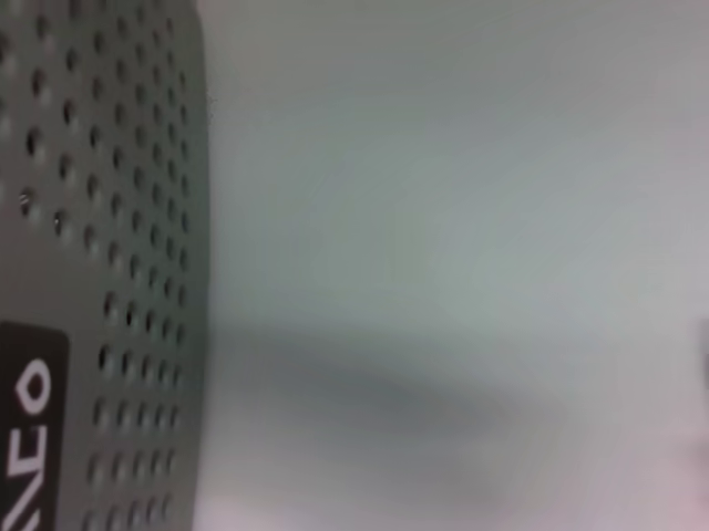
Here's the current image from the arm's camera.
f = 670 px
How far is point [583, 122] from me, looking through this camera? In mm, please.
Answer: 213 mm
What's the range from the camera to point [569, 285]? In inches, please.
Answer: 8.0 in
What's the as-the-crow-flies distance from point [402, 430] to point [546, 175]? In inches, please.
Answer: 3.6 in
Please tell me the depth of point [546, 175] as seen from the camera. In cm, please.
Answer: 21.1 cm
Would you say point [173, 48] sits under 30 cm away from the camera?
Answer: Yes
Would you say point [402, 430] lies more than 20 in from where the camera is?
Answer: No
